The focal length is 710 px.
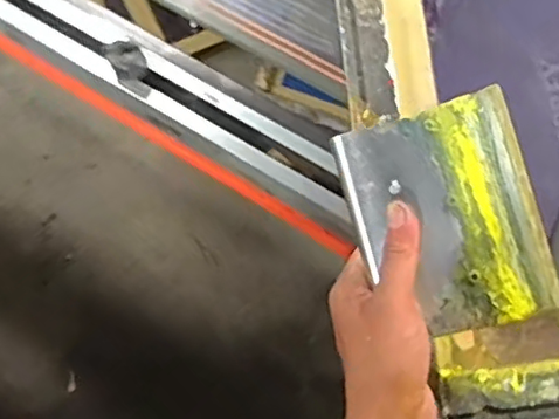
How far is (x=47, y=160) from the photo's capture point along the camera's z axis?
1.71m

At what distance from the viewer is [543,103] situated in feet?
1.80

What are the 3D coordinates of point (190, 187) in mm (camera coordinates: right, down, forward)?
(-193, -53, 1629)

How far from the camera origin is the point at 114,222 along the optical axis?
1638 mm

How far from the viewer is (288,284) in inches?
59.68

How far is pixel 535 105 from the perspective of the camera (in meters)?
0.55

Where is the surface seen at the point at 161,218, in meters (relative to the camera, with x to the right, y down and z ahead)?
(-0.253, 0.014, 1.633)

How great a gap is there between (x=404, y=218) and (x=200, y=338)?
3.803 ft

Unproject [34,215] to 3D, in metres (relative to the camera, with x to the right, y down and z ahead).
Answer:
(-0.531, 0.007, 1.659)

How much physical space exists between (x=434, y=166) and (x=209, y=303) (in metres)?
1.16

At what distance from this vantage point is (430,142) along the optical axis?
0.43m

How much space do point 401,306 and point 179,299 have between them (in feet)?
3.87

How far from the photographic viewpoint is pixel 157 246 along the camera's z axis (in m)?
1.61

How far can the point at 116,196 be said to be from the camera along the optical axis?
5.430 ft

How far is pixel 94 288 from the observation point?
1584 mm

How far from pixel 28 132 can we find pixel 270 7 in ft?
3.56

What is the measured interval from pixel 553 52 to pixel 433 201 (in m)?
0.22
